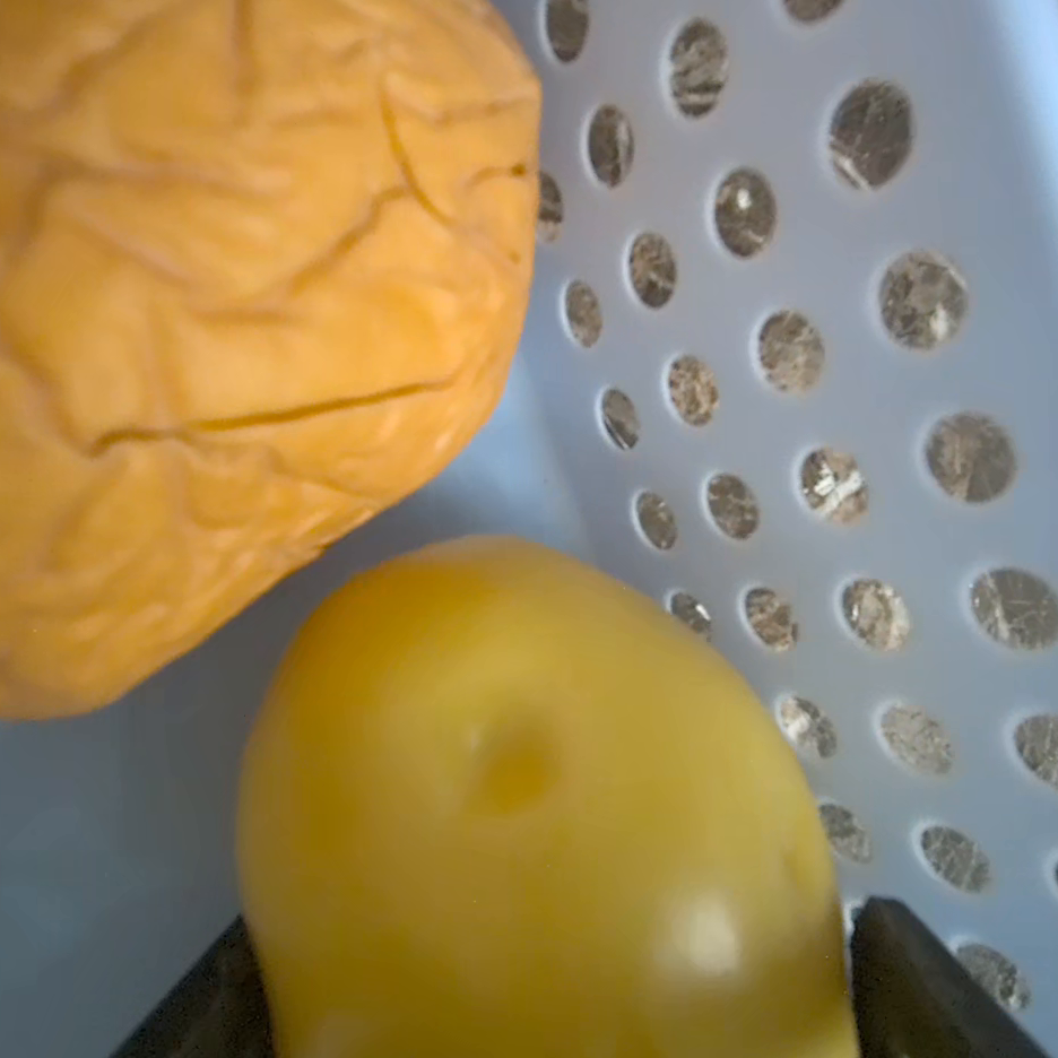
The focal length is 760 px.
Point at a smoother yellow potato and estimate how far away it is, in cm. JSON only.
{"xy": [538, 879], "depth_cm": 6.7}
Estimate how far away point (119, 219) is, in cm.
4.9
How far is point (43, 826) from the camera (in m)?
0.085
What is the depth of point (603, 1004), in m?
0.065
